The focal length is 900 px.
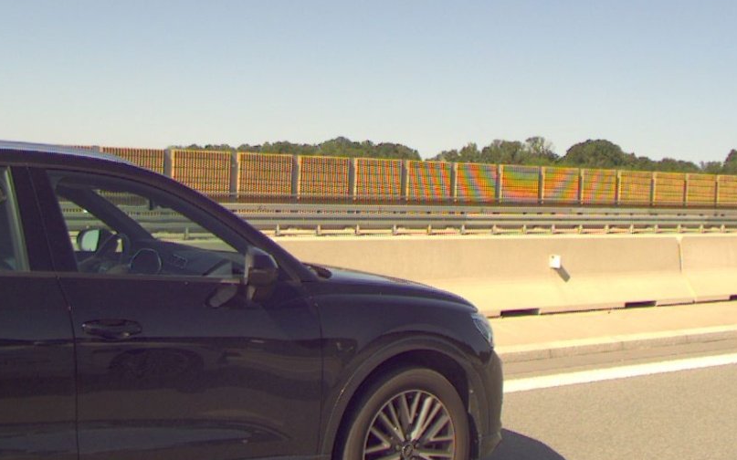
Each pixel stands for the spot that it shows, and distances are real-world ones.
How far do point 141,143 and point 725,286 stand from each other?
14998 millimetres

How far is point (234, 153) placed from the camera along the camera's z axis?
24.5 meters

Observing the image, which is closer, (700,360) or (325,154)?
(700,360)

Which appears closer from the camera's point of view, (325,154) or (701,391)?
(701,391)

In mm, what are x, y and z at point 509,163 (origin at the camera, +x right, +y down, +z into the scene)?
(4604, -2183, 30892)

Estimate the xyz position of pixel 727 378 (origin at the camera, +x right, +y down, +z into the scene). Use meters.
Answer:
(2.82, 1.12, 7.65)

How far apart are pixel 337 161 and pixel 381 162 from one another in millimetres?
1722

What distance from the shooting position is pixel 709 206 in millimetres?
38022

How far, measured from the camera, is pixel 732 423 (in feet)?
20.2

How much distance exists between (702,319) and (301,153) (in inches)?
660

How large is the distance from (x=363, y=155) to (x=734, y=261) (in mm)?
15520

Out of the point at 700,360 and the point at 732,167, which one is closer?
the point at 700,360

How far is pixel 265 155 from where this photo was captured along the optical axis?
25.0 m

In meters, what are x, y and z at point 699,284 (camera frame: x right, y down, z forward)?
(4.08, 0.62, 11.92)

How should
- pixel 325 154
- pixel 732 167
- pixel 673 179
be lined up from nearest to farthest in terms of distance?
pixel 325 154, pixel 673 179, pixel 732 167

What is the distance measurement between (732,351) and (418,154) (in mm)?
19955

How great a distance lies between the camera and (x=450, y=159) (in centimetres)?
2935

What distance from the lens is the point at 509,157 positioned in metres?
30.9

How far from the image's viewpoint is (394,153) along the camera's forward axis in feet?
91.4

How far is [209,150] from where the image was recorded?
2392 cm

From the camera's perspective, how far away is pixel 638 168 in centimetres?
3511

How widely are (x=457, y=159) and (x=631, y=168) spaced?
872 centimetres

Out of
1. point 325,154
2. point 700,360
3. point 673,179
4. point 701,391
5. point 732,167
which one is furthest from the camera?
point 732,167
